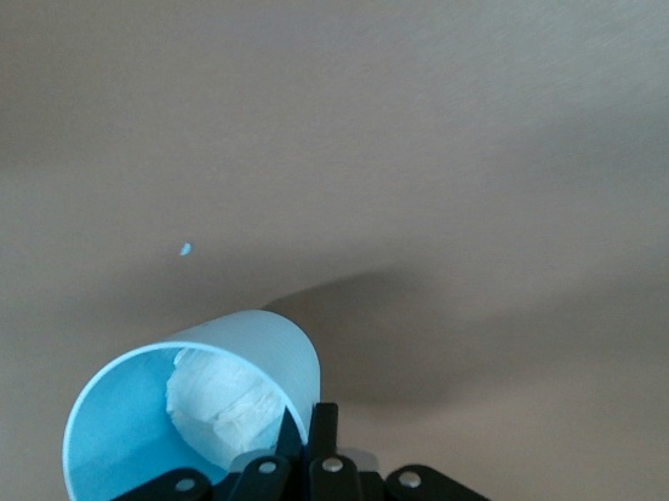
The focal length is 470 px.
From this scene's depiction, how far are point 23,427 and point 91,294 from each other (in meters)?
0.098

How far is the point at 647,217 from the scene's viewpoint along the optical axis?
0.629ft

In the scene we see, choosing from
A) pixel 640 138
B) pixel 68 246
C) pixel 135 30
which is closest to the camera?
pixel 640 138

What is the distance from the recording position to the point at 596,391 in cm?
21.1

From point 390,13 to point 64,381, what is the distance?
0.249m

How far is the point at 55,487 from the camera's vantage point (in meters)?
0.273

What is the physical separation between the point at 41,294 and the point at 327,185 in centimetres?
16.4

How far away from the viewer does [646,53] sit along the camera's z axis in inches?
7.09

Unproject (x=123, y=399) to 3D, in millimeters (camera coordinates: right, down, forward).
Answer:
(-77, 55, 172)

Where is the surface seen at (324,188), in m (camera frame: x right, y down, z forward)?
(-0.005, -0.028, 0.213)

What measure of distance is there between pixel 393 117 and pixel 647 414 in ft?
0.581

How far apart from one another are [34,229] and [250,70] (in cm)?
13.9

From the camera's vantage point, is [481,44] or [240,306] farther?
[240,306]

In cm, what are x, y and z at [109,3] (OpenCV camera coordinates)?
(-10.1, -11.1, 21.2)

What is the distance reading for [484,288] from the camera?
0.688 ft

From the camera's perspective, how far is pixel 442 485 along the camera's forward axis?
0.106 metres

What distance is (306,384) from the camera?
0.538 ft

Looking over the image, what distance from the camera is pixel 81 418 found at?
14.9 cm

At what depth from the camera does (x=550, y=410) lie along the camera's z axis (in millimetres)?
216

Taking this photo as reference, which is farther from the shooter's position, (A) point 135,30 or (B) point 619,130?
(A) point 135,30

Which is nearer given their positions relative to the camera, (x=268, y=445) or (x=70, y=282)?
(x=268, y=445)

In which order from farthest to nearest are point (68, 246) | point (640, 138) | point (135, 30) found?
1. point (68, 246)
2. point (135, 30)
3. point (640, 138)

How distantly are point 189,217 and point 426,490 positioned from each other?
16.7cm
